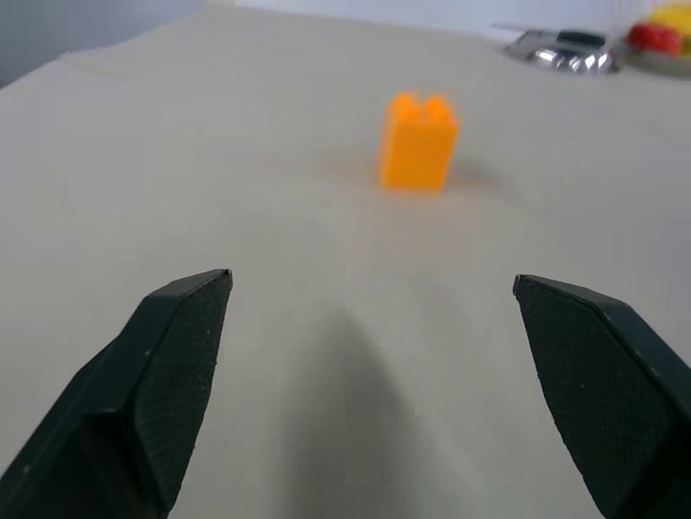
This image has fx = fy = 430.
(1) How much farther off is pixel 415,345 than pixel 543,331 in inches? Answer in a sentence.
Solution: That's about 2.3 in.
(2) How far apart, point to point, are pixel 658,502 and pixel 543,331 in inches? Tell me briefly.
Solution: Close to 1.4 in.
(3) Based on this photo, what's the distance between pixel 415,345 and pixel 668,51 in inches? Answer in a sentence.
Solution: It's about 26.0 in.
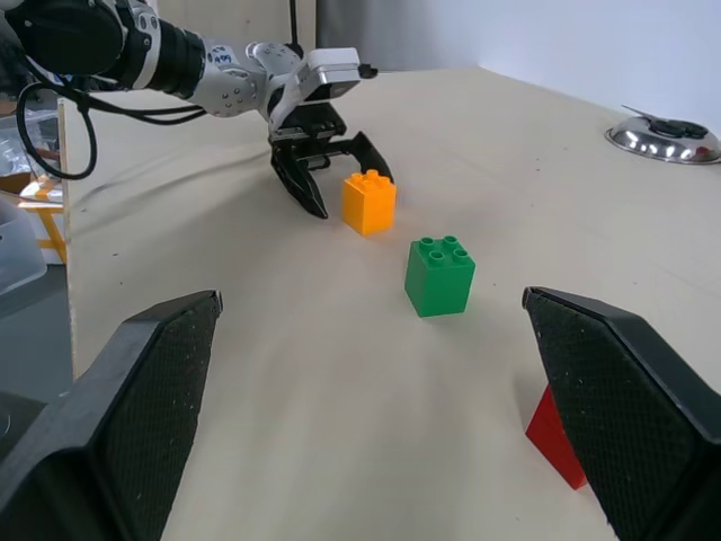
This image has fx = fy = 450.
(4) How much farther off is pixel 530,292 than pixel 651,462 in inches? Answer in a sentence.
Solution: That's about 1.7 in.
(5) How far apart, point to point, are pixel 326,262 and pixel 149,204 in inches? Tell me briefly.
Solution: Close to 7.1 in.
(6) Based on this photo, what's the distance between pixel 420,388 and pixel 651,462 in inches? Answer in a sentence.
Solution: It's about 7.1 in.
